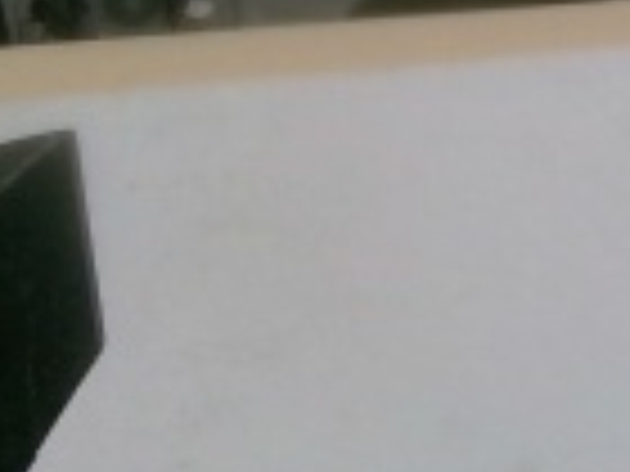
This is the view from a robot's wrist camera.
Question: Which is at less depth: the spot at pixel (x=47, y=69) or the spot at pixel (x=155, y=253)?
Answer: the spot at pixel (x=155, y=253)

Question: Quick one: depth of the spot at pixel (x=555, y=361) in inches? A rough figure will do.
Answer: about 9in

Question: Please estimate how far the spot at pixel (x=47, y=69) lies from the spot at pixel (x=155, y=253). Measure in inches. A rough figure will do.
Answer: about 6in

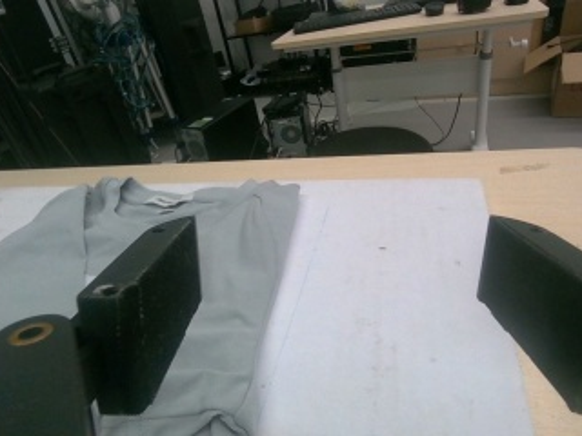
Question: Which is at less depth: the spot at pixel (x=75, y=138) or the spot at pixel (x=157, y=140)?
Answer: the spot at pixel (x=75, y=138)

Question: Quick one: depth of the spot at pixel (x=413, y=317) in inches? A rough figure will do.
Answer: about 9in

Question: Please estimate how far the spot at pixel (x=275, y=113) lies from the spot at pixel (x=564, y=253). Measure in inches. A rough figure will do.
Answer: about 62in

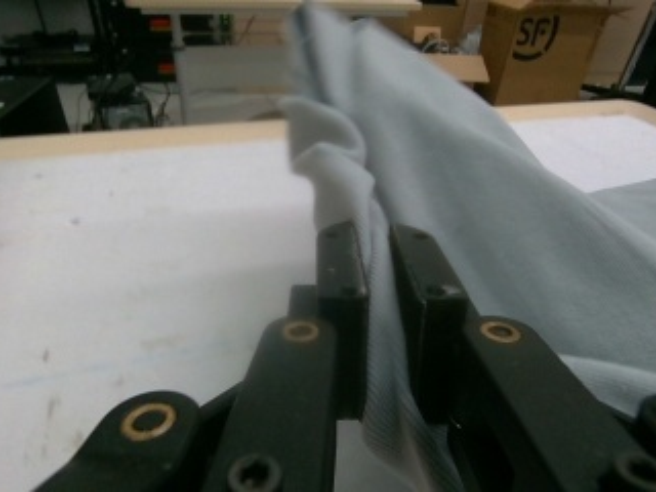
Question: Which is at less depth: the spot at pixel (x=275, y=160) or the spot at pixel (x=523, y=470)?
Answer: the spot at pixel (x=523, y=470)

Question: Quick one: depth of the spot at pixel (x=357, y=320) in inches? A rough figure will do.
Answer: about 3in

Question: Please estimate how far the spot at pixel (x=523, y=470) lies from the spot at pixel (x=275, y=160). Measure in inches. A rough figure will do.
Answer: about 12in

